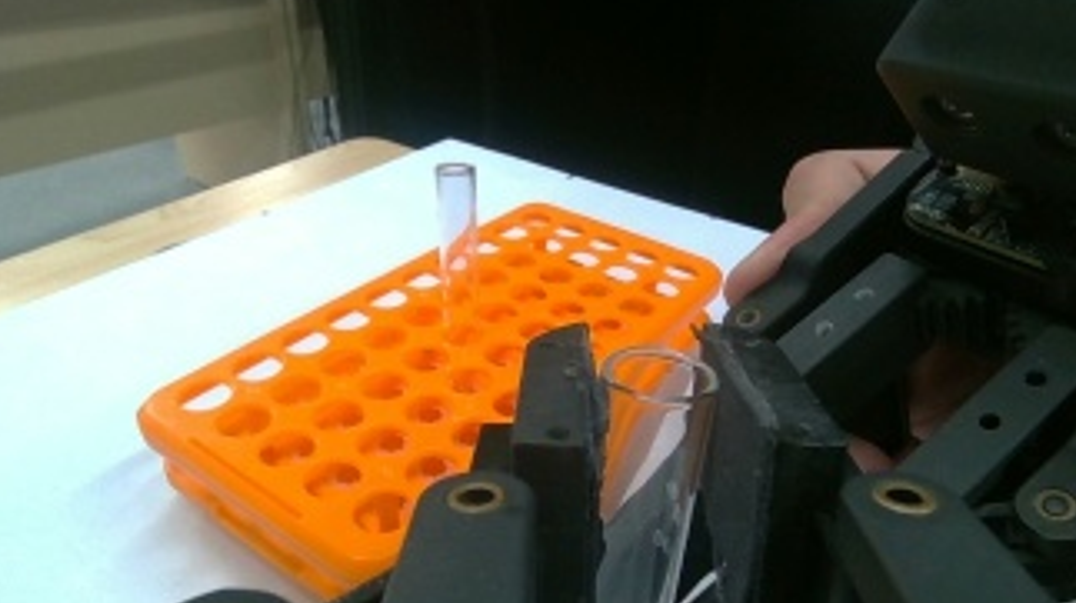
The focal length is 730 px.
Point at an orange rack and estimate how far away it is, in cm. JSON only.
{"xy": [304, 434], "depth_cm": 24.7}
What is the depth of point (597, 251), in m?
0.371
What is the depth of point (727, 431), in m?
0.091
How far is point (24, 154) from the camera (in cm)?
136.8
